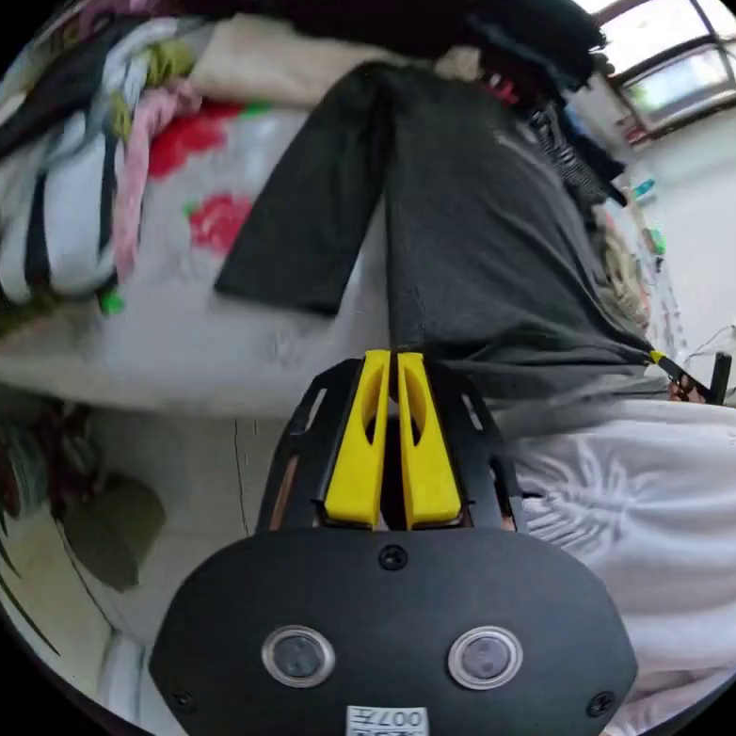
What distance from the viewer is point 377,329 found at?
0.28 m

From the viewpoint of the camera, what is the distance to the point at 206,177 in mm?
235

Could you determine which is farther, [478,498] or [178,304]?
[178,304]

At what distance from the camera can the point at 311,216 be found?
0.885 ft

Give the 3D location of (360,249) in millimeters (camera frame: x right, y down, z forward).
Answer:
(-11, -137, 290)

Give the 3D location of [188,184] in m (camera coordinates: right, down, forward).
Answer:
(-0.221, -0.210, 0.227)

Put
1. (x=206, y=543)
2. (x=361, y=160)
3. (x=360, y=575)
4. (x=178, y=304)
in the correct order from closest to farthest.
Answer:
(x=360, y=575)
(x=178, y=304)
(x=361, y=160)
(x=206, y=543)

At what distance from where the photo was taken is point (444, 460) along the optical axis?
0.240 feet

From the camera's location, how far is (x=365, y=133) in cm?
29.8

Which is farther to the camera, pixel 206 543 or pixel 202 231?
pixel 206 543

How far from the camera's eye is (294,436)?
3.24 inches

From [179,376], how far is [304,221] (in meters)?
0.21

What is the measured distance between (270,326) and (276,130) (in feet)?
0.95

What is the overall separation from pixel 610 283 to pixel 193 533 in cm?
144.0

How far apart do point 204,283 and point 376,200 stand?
23.2 centimetres

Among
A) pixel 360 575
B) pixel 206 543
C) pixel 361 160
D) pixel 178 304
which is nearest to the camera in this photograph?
pixel 360 575

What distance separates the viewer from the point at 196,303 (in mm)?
223

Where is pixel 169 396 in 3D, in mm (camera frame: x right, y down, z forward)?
(-197, 31, 223)

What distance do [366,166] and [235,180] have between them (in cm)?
17.5

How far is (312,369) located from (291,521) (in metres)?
0.20

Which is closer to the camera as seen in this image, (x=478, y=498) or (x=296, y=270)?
(x=478, y=498)

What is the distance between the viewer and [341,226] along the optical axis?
0.28 metres

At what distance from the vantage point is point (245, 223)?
0.790ft
